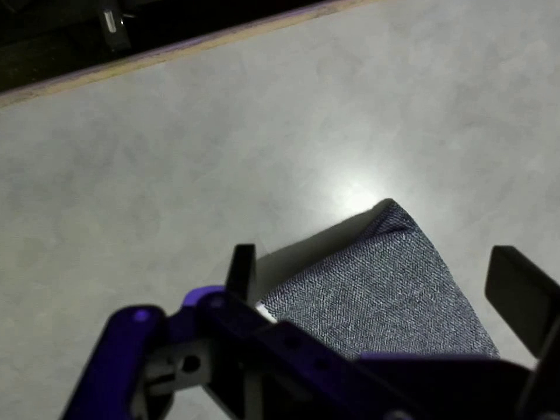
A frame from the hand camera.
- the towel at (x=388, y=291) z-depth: 48.9 cm.
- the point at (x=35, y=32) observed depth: 38.4 cm.
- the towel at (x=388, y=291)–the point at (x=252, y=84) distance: 27.4 cm.
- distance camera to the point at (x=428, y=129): 45.1 cm.
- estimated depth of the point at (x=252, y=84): 40.7 cm.
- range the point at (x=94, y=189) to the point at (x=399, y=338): 37.8 cm.
